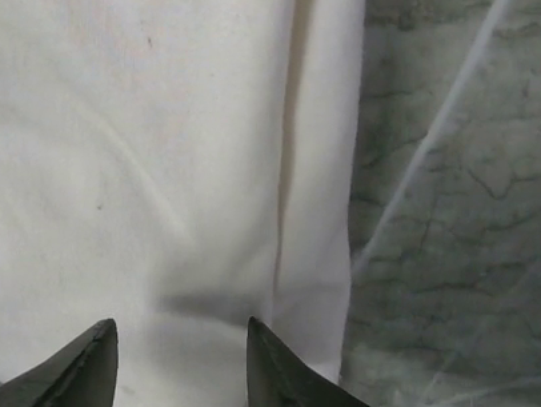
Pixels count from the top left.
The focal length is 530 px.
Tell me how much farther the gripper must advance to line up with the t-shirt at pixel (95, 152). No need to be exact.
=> around 3 cm
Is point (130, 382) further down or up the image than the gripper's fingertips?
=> down
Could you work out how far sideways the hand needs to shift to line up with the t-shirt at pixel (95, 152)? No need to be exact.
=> left: 2 cm
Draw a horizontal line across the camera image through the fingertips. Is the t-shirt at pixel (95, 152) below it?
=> no
